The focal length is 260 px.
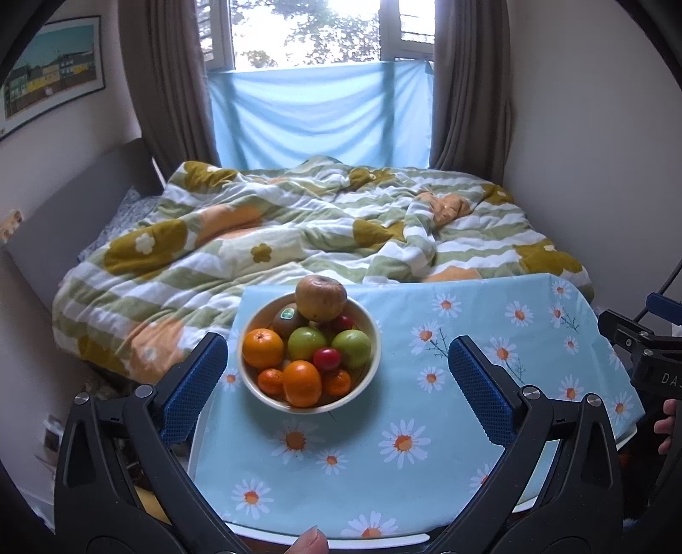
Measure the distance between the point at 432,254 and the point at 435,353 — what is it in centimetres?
46.4

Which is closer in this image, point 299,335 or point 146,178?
point 299,335

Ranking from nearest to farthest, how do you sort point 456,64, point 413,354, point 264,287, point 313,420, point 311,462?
1. point 311,462
2. point 313,420
3. point 413,354
4. point 264,287
5. point 456,64

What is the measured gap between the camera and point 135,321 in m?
0.600

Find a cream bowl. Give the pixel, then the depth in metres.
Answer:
[372,371], 0.305 metres

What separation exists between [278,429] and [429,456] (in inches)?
7.52

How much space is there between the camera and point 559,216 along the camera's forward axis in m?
0.837

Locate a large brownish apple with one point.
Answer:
(321, 297)

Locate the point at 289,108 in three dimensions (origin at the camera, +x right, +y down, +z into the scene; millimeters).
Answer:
(-284, -877, 1310)

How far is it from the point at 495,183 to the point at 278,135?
132.7 cm

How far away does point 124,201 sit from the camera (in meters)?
0.992

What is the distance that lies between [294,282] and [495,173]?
132.7 cm

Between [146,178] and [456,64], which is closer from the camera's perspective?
[456,64]

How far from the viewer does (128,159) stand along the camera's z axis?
1.024m

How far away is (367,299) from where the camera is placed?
1.444 feet

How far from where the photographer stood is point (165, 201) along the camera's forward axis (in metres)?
0.909

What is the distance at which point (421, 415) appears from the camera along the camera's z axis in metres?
0.284

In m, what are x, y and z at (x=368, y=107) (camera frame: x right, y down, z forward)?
(0.171, -0.880, 1.322)

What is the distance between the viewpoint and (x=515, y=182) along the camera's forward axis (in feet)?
3.754

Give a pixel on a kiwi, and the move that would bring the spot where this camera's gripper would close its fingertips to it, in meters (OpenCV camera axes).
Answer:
(287, 318), offset (-0.074, 0.048, 0.231)
